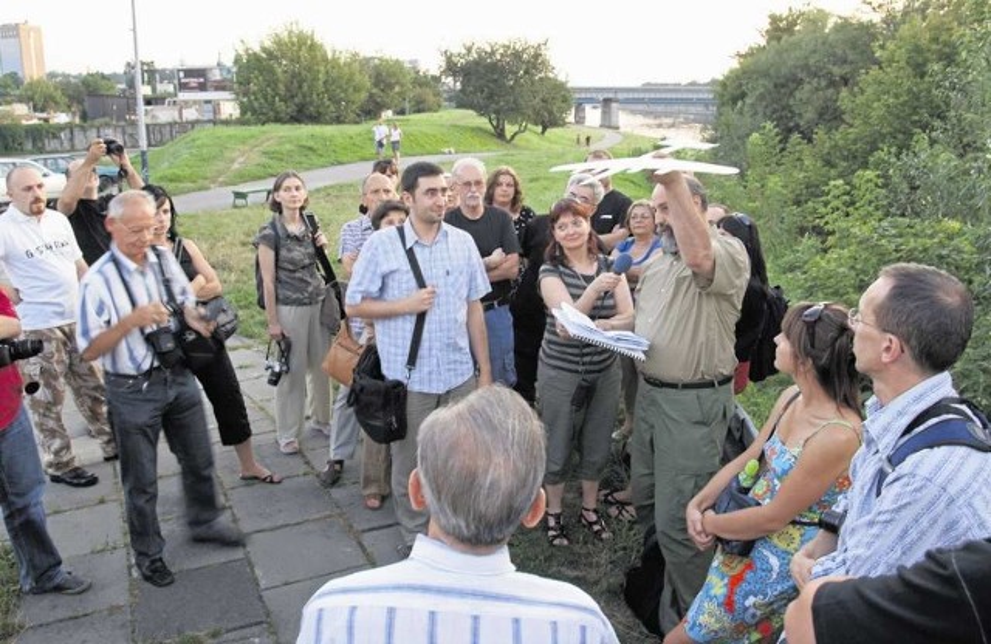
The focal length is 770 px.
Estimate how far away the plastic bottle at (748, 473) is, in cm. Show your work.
Endpoints: (759, 461), (740, 487)
True size ~ 11.3 cm
Apparent size = sqrt((759 - 740)**2 + (487 - 461)**2) = 32 px
Depth = focal length * true size / apparent size = 770 * 11.3 / 32 = 271.9 cm
